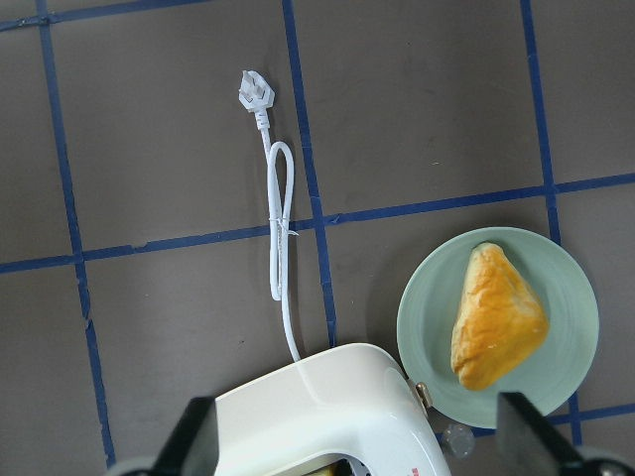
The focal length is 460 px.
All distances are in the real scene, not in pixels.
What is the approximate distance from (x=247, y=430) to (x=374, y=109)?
0.318 metres

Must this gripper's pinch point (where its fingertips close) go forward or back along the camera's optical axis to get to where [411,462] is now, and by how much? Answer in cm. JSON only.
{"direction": "forward", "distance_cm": 15.4}

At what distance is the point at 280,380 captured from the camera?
17.15 inches

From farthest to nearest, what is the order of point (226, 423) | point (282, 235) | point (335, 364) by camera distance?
point (282, 235) > point (335, 364) > point (226, 423)

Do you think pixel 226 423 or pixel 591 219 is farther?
pixel 591 219

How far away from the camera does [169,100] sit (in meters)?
0.459

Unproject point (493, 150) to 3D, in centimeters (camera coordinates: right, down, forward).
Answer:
(17.3, -8.6, 46.6)

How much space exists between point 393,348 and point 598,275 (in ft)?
0.742

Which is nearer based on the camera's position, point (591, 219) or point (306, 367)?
point (306, 367)

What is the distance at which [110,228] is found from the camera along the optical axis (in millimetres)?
465

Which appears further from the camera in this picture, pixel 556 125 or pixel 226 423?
pixel 556 125

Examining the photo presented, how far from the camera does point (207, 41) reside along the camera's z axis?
17.98 inches

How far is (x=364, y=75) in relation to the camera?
1.513 feet

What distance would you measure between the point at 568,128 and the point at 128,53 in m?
0.450

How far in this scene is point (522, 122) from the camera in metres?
0.465

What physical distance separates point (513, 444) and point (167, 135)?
0.423 m

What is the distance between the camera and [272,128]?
462 mm

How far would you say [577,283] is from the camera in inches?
17.90

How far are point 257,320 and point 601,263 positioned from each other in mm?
361

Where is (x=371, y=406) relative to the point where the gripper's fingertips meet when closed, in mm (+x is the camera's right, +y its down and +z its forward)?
(23, 61, 165)

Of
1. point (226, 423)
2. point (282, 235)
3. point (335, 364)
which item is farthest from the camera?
point (282, 235)

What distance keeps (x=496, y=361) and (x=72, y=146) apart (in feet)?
1.534

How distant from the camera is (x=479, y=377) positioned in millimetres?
440

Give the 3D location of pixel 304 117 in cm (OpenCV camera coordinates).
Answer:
(-1.9, -11.9, 46.2)

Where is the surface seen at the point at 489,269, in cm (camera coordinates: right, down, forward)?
(15.7, 3.2, 43.4)

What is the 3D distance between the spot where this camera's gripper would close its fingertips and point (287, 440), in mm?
181

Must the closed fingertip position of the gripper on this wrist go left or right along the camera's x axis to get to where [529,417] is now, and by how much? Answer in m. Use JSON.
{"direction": "right", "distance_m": 0.046}
